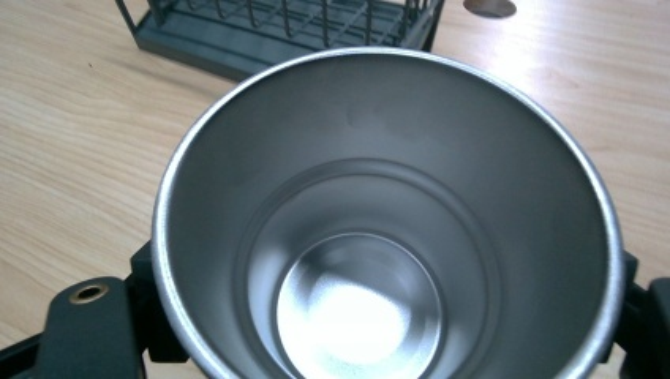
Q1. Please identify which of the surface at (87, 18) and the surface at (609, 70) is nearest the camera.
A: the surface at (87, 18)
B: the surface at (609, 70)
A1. B

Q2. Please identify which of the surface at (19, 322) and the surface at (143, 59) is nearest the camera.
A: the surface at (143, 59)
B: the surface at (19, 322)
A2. B

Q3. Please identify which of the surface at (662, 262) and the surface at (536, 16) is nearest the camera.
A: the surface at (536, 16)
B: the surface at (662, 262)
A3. B

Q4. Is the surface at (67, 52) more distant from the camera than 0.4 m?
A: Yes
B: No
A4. B

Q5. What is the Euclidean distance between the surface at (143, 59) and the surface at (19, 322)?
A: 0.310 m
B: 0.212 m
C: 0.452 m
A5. B

